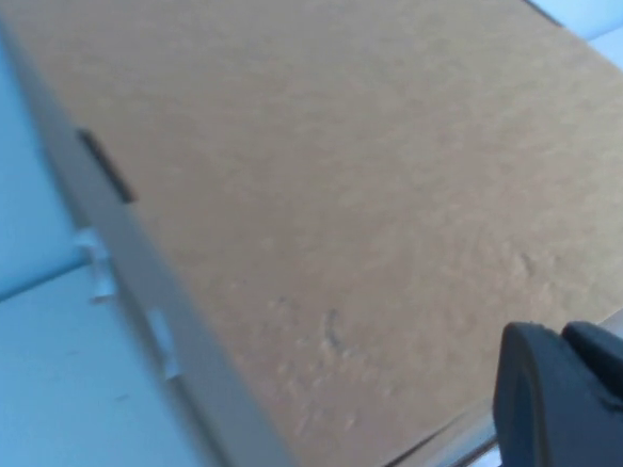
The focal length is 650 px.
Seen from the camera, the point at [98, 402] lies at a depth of 53.7 centimeters.
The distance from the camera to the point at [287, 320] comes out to 25.0 centimeters.
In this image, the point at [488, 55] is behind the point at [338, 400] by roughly 11.4 centimeters.
